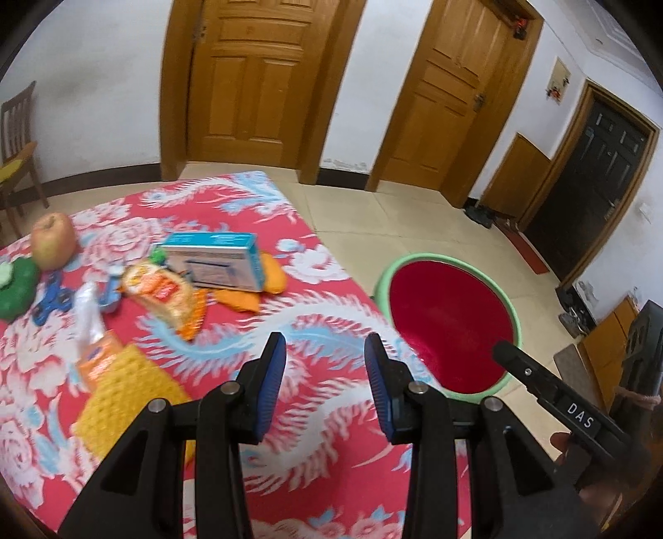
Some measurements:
Is point (322, 393) or is the orange wrapper located at (273, 273) the farther one from the camera?
the orange wrapper located at (273, 273)

how about point (255, 382), is it farther than 4 centimeters from the camera
yep

Which sits further from the lens, the desk located at (331, 314) or point (329, 430)?
the desk located at (331, 314)

Point (199, 345): more than 30 centimeters from the lens or not?
nope

Distance of point (421, 230) from the lens? (in centimetres)
151.2 centimeters

